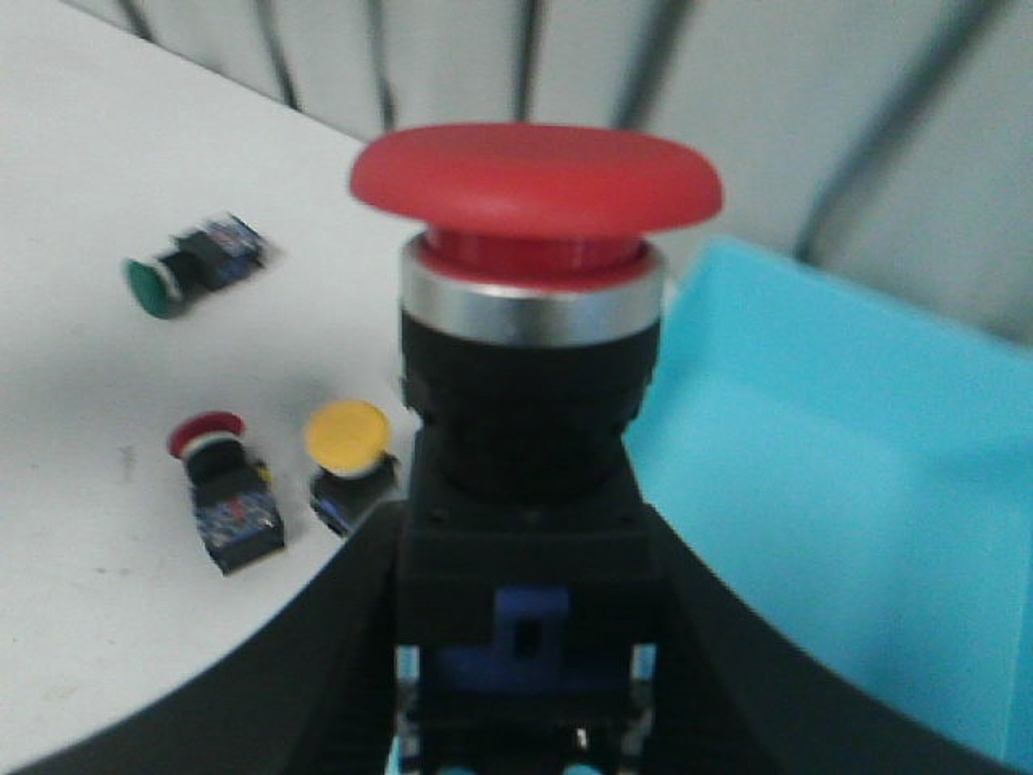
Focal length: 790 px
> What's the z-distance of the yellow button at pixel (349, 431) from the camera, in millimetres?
375 millimetres.
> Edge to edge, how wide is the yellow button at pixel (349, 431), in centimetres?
3.9 centimetres.
